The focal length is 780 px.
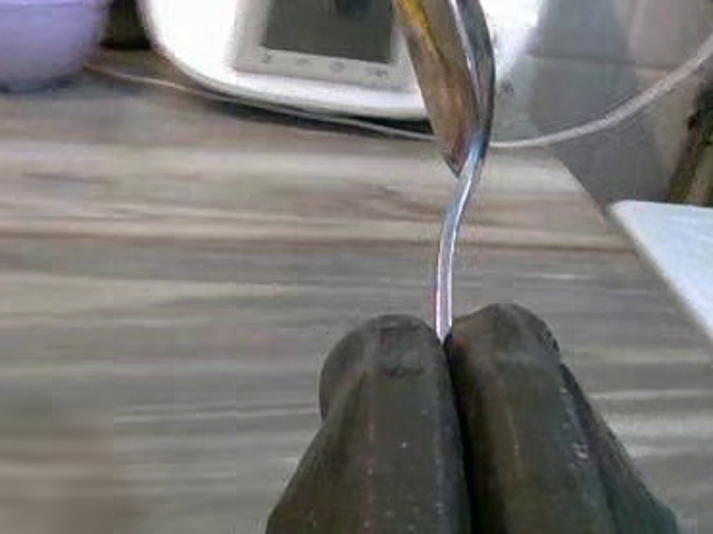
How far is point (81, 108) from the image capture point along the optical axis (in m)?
0.525

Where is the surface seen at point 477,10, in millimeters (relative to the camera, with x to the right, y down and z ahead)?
(19, -39, 121)

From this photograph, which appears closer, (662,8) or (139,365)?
(139,365)

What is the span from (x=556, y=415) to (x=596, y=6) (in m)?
0.829

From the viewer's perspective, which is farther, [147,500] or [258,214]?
[258,214]

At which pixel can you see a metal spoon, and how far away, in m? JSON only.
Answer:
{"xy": [429, 16], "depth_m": 0.124}

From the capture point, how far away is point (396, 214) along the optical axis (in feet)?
1.360

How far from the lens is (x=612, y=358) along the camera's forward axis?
0.301 metres

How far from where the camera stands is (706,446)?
255mm

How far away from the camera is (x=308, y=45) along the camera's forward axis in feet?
1.746

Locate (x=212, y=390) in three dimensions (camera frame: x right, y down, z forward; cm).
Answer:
(-4.7, 4.0, 25.4)

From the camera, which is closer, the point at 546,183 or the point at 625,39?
the point at 546,183

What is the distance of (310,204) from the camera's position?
412 millimetres

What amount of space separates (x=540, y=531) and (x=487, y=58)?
0.265 ft

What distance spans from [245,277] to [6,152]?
0.635ft

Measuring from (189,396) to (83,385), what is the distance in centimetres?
3.4

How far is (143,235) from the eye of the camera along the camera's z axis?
1.167 ft

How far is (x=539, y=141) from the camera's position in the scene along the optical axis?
0.550 m
